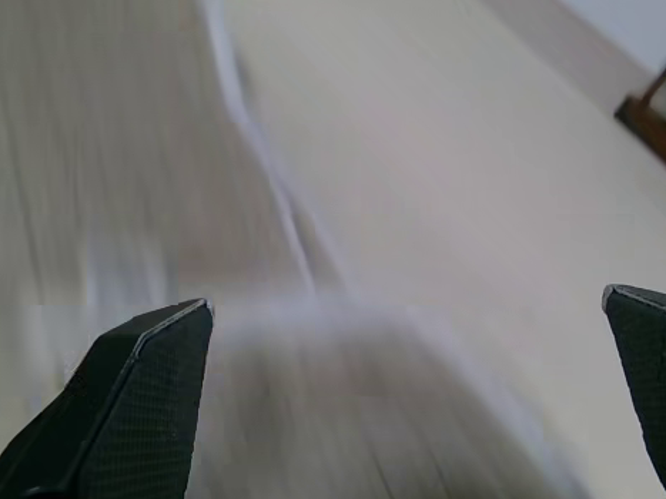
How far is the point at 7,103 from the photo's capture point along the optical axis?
0.22 meters

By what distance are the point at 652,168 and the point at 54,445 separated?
0.47m

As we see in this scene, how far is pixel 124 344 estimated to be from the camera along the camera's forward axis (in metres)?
0.07

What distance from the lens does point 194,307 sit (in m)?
0.10

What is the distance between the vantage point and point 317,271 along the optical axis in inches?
8.18

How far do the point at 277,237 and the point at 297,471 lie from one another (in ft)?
0.33

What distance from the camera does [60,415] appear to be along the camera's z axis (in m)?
0.06

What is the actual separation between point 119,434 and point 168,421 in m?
0.01

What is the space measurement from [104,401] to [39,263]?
12.6cm

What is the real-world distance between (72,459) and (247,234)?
15.5 cm

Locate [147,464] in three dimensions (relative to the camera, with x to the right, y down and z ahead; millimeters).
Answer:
(-24, 28, 72)

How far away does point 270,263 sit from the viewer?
8.00 inches

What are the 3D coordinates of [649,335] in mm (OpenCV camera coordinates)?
(51, 14, 87)

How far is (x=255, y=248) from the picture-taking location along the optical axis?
0.21m

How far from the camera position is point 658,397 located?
0.275 feet

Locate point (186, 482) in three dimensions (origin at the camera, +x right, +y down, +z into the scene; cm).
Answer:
(-2.3, 3.6, 8.7)

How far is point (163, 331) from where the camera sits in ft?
0.27
